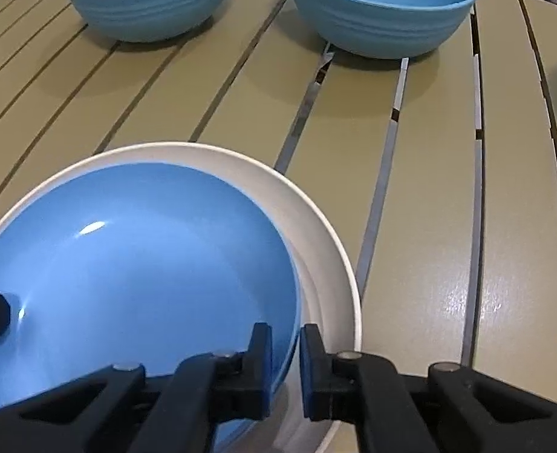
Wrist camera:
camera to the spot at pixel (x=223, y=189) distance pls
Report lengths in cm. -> 17.8 cm.
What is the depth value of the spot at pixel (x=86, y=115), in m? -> 0.295 m.
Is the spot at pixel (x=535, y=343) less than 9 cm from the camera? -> No.
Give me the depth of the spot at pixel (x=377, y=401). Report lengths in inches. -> 3.0 in.
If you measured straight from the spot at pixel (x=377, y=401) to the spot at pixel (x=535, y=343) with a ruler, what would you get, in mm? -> 161 mm.
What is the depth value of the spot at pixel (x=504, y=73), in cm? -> 31.2 cm.
